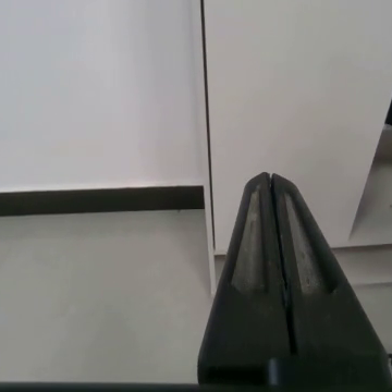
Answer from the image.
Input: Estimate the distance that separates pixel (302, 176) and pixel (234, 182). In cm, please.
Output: Best guess: 6.1 cm.
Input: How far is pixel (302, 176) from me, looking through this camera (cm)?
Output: Its depth is about 31.1 cm.
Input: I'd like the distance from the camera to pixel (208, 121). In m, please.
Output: Depth: 0.275 m.
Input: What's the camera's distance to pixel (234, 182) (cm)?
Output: Roughly 31.5 cm from the viewpoint.
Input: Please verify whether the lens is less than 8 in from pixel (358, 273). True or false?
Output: false
